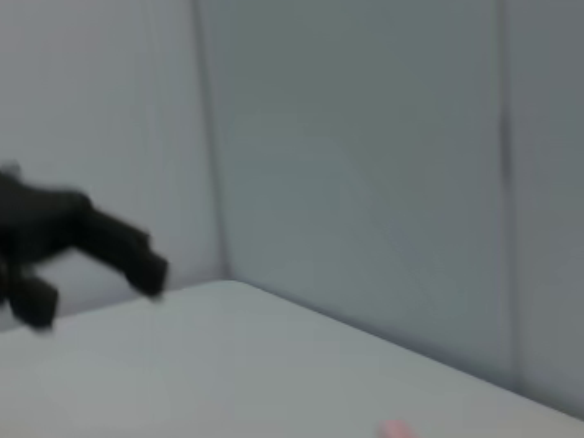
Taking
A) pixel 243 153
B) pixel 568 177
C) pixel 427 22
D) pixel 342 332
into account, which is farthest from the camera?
pixel 243 153

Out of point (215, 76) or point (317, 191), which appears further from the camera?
point (215, 76)

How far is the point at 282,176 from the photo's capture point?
3.082ft

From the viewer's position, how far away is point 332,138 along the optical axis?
86.1cm

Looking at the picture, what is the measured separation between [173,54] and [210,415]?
42.4 cm

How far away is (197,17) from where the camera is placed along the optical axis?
101.0 centimetres

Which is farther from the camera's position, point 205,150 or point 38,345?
point 205,150

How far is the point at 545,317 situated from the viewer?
69.8 cm

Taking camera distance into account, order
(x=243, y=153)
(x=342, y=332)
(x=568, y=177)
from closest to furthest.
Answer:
(x=568, y=177) → (x=342, y=332) → (x=243, y=153)

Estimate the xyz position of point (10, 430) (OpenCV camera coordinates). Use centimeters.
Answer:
(-20.4, 15.4, 72.2)

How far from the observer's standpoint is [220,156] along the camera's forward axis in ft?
3.385

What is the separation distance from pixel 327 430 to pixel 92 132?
430 millimetres

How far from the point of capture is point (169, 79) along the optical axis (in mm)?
1010

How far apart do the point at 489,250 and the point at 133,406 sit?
0.289 metres

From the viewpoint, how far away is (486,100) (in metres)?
0.700

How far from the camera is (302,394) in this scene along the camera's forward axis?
2.474ft

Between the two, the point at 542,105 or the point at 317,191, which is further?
the point at 317,191

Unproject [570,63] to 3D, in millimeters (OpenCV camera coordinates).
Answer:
(174, -98, 633)

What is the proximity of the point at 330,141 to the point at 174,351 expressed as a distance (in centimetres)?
22.7

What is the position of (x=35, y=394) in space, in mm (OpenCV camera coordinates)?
(-202, 138, 782)

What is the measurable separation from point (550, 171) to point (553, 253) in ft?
0.186

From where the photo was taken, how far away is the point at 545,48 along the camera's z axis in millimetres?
646

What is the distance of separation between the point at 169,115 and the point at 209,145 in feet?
0.180
